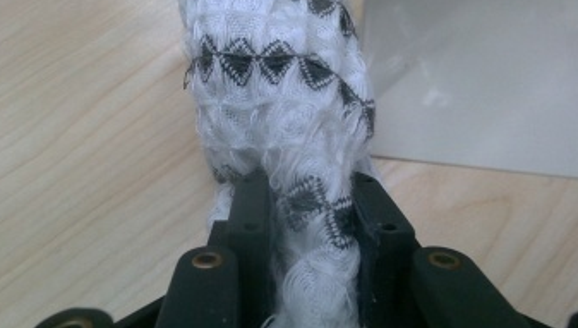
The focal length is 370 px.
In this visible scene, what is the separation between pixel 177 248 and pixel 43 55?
112 millimetres

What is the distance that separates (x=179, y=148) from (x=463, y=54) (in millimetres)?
113

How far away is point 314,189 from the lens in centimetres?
8.5

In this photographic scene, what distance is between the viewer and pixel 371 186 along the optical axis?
9.2 cm

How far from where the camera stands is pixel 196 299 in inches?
2.36

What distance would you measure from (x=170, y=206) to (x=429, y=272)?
8.6 centimetres

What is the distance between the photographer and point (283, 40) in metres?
0.09

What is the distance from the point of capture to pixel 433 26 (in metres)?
0.15

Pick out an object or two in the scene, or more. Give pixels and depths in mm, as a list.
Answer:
- flat panel (498, 76): 141 mm
- white cloth (283, 102): 90 mm

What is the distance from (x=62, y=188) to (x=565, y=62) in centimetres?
18.8

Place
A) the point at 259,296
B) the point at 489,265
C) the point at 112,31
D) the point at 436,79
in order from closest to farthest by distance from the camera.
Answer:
the point at 259,296 < the point at 489,265 < the point at 436,79 < the point at 112,31

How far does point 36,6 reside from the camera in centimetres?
17.4

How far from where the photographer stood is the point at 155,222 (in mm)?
121

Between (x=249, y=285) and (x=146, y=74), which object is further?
(x=146, y=74)

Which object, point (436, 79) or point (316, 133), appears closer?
point (316, 133)

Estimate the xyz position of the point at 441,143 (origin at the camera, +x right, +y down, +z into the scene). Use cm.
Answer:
(5.2, -0.7, 13.0)

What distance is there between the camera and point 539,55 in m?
0.14

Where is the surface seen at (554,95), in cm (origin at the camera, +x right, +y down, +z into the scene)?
(9.3, -2.4, 13.6)
